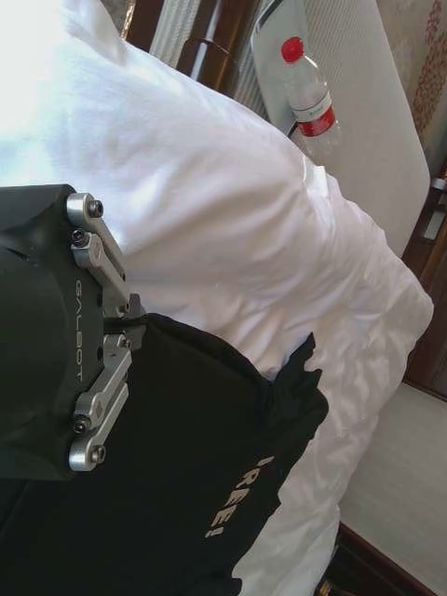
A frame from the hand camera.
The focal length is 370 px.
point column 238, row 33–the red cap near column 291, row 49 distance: 10.2 in.
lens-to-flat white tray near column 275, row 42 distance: 21.0 in.
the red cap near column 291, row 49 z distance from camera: 20.9 in.
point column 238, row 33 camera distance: 12.7 in.
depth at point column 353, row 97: 31.1 in.
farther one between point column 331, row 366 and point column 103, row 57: Point column 331, row 366.
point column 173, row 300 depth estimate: 13.2 in.
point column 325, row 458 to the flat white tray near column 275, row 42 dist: 39.5 in.
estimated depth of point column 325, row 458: 41.2 in.
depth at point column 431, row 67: 87.8 in.
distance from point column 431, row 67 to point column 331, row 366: 93.8 in.
